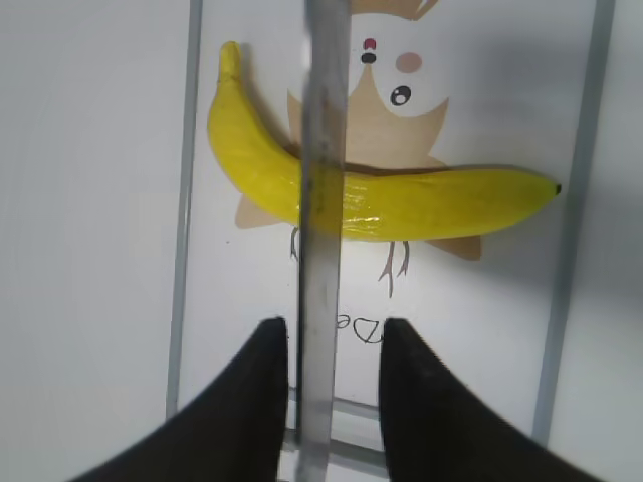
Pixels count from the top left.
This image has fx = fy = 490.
The banana at x=422, y=201 lies at roughly 9.1 inches from the camera.
For point x=97, y=354 versus point x=525, y=359, closer to the camera is point x=525, y=359.
The banana at x=422, y=201 and point x=72, y=308 sit about 10.3 inches from each other.
The depth gap between point x=603, y=106 and the farther point x=72, y=308 is 4.2 inches.
Point x=360, y=88 is at a depth of 10.5 inches.
